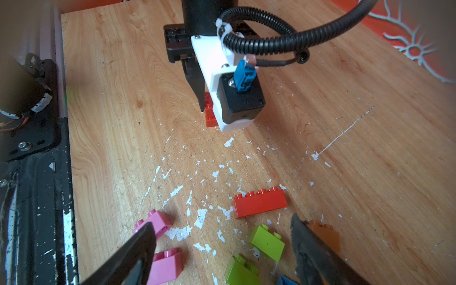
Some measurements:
(1) what in-plane offset gets the end effector aligned with the lime green plastic brick at pixel (267, 240) in the wrist cam view
1. 4.9 centimeters right, 8.6 centimeters up
2. 4.9 centimeters left, 8.6 centimeters down
3. 4.9 centimeters left, 8.6 centimeters up
4. 4.9 centimeters right, 8.6 centimeters down
Solution: 4
